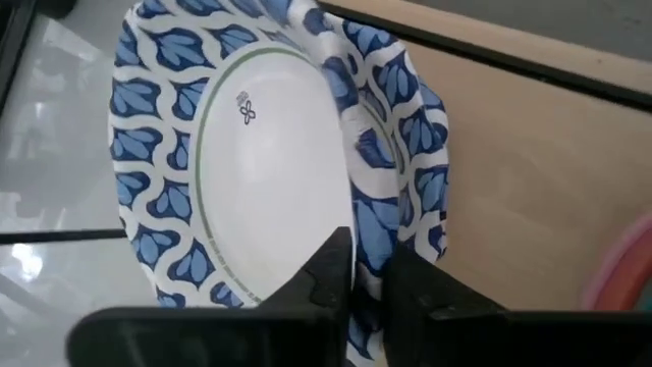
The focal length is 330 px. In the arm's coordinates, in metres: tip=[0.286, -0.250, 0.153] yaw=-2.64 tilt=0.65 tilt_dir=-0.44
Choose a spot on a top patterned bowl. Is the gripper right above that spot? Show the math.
Top patterned bowl: pixel (266, 153)
Where the gripper would land: (420, 238)
Error right in the picture ≈ -0.068 m
Error up in the picture ≈ 0.046 m
Picture right, in the arm's axes = (cos(yaw), sin(yaw)) = (cos(-2.64), sin(-2.64)) = (-0.877, -0.481)
Picture up, in the arm's axes = (-sin(yaw), cos(yaw)) = (0.481, -0.877)
Move = error right · picture right + error up · picture up = -0.068 · (-0.877, -0.481) + 0.046 · (0.481, -0.877) = (0.082, -0.008) m
New position = tip + move = (0.286, -0.250) + (0.082, -0.008) = (0.368, -0.258) m
Distance to move = √(0.082² + (-0.008)²) = 0.082 m
Lined up (within 0.02 m)? 0.082 ≥ 0.02, so no
